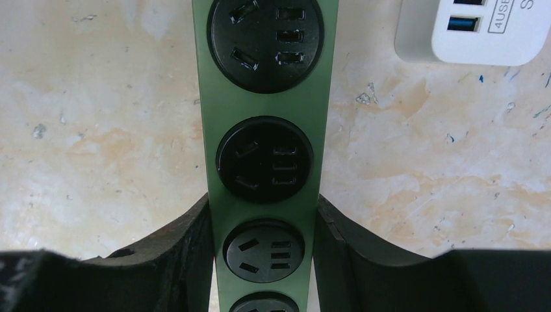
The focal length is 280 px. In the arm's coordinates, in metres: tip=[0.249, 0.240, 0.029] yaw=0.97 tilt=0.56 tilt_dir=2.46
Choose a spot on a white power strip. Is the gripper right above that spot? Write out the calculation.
White power strip: at (465, 32)
Where the gripper would land: (268, 196)
Error right in the picture: about 0.077 m
Error up in the picture: about 0.080 m
Picture right, in the arm's axes = (cos(yaw), sin(yaw)) = (cos(0.97), sin(0.97)) = (0.565, 0.825)
Picture up, in the arm's axes = (-sin(yaw), cos(yaw)) = (-0.825, 0.565)
Move = error right * picture right + error up * picture up = 0.077 * (0.565, 0.825) + 0.080 * (-0.825, 0.565) = (-0.022, 0.109) m
New position = tip + move = (0.249, 0.240) + (-0.022, 0.109) = (0.227, 0.349) m
Distance to move = sqrt((-0.022)^2 + 0.109^2) = 0.111 m
Lined up (within 0.02 m)? 0.111 >= 0.02, so no
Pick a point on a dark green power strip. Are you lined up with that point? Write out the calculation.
Dark green power strip: at (264, 39)
Where the gripper would land: (268, 196)
Error right in the picture: about -0.002 m
Error up in the picture: about 0.074 m
Picture right, in the arm's axes = (cos(yaw), sin(yaw)) = (cos(0.97), sin(0.97)) = (0.565, 0.825)
Picture up, in the arm's axes = (-sin(yaw), cos(yaw)) = (-0.825, 0.565)
Move = error right * picture right + error up * picture up = -0.002 * (0.565, 0.825) + 0.074 * (-0.825, 0.565) = (-0.062, 0.040) m
New position = tip + move = (0.249, 0.240) + (-0.062, 0.040) = (0.187, 0.280) m
Distance to move = sqrt((-0.062)^2 + 0.040^2) = 0.074 m
Lined up (within 0.02 m)? 0.074 >= 0.02, so no
